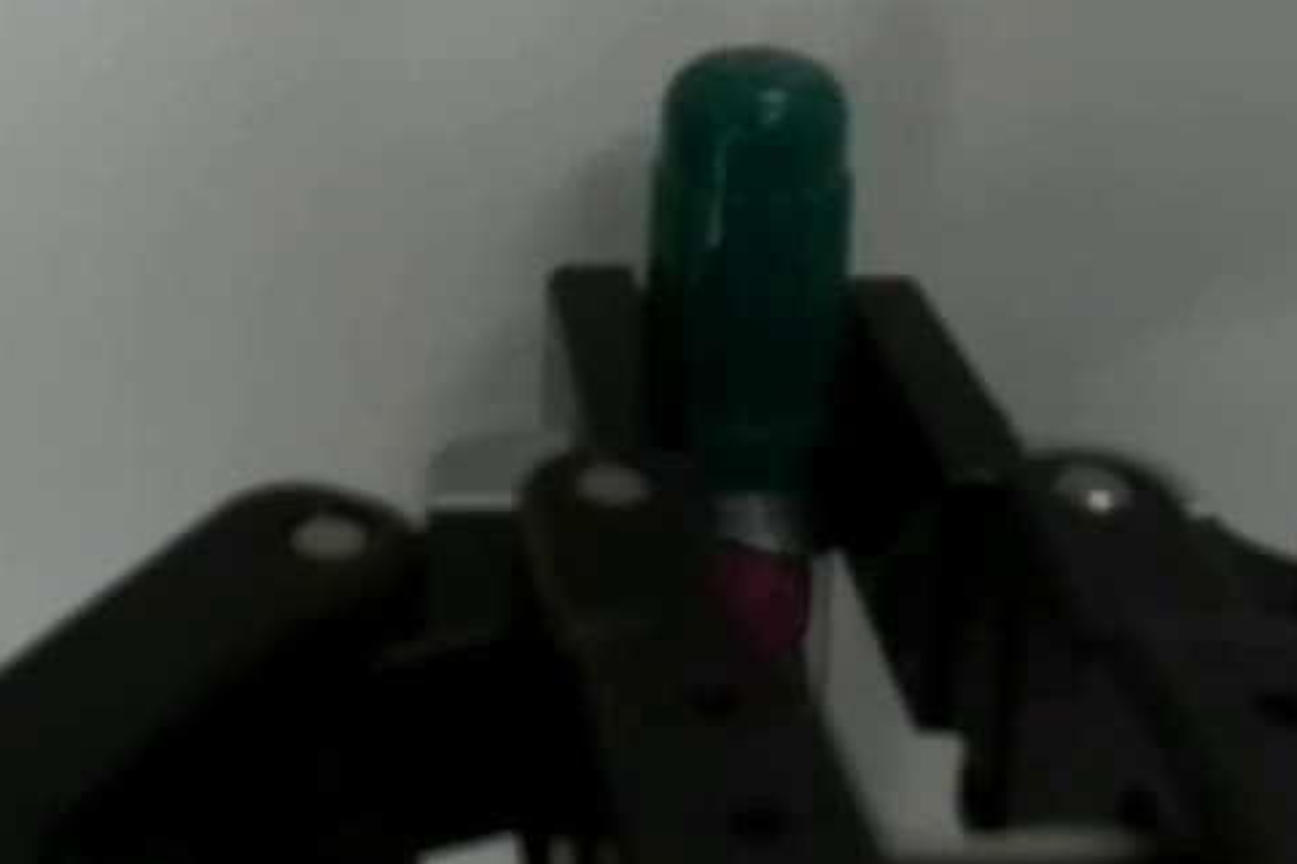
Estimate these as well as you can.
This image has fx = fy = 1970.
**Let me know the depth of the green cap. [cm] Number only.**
16.2

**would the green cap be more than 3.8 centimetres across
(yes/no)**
no

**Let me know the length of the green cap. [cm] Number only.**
3.8

